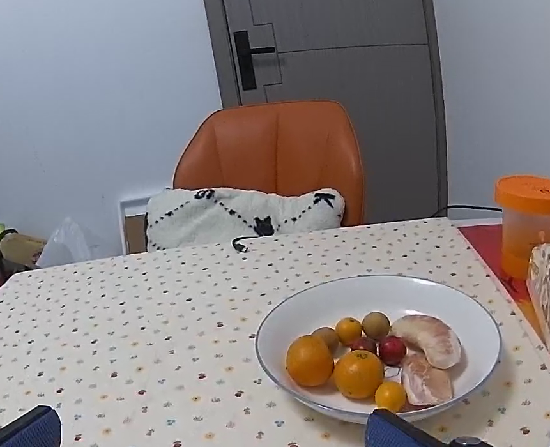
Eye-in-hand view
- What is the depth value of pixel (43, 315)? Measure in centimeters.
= 55.9
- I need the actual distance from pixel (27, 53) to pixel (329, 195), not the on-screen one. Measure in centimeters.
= 146.4
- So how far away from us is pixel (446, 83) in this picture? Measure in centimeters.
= 177.1
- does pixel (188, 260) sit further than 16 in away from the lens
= yes
